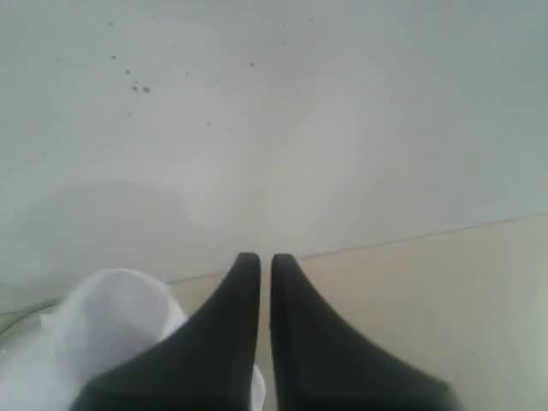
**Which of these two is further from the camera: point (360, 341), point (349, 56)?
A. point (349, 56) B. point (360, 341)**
A

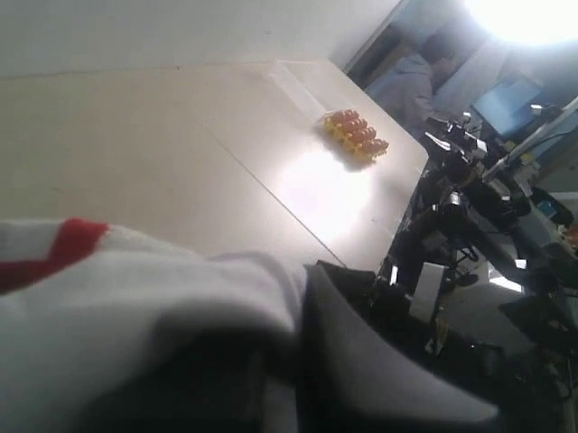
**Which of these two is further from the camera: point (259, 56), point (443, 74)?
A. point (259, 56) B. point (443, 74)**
B

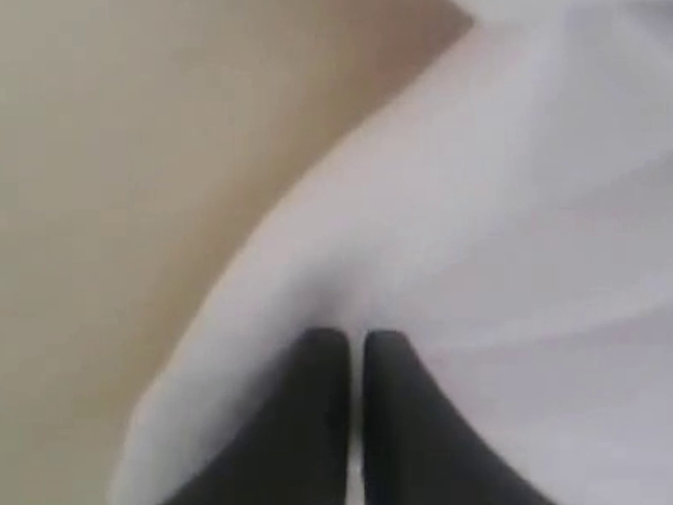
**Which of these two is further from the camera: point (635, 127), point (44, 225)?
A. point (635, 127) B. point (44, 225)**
A

